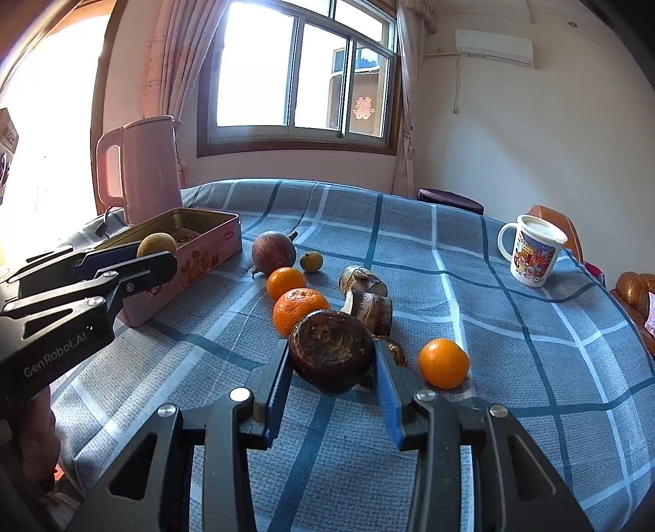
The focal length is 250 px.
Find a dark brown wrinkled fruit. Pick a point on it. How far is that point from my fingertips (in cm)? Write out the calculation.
Where the fingertips would meet: at (332, 351), depth ≈ 12.9 cm
Dark brown wrinkled fruit: at (330, 346), depth ≈ 10.6 cm
Ahead = object depth - fingertip depth = 10.6 - 12.9 = -2.3 cm
Right of the fingertips ≈ -0.1 cm
Down from the fingertips ≈ -0.9 cm
Straight-line distance = √(ahead² + right² + down²) = √((-2.3)² + (-0.1)² + (-0.9)²) = 2.5 cm
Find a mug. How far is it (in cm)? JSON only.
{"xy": [540, 241], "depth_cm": 27.4}
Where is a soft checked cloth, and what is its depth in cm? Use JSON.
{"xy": [208, 344], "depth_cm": 17.9}
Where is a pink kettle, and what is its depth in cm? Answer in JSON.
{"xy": [148, 178], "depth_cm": 36.4}
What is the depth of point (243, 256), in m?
0.317
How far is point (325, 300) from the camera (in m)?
0.201
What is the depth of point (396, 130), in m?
2.002
